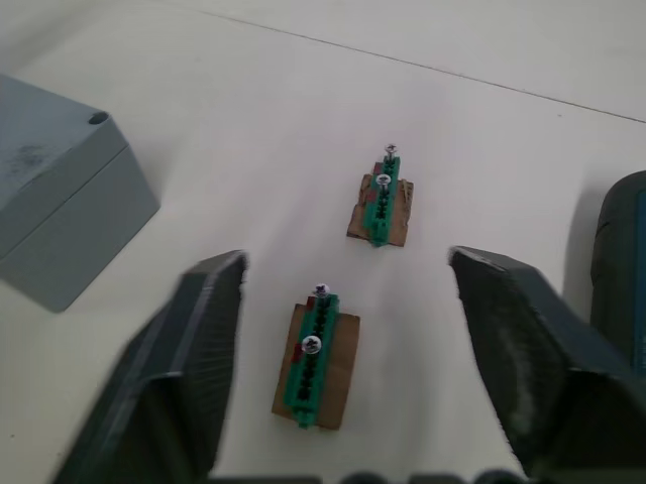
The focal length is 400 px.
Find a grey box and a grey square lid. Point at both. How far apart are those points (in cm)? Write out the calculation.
Grey box: at (77, 197), depth ≈ 14.7 cm
Grey square lid: at (52, 150), depth ≈ 13.8 cm
Difference in the image plane ≈ 1.6 cm
Depth difference = 14.7 - 13.8 = 0.9 cm
Straight-line distance = sqrt(difference in the image plane^2 + depth difference^2) = sqrt(1.6^2 + 0.9^2) = 1.8 cm
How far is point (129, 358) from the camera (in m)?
0.064
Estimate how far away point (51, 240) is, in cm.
14.4
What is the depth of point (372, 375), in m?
0.140
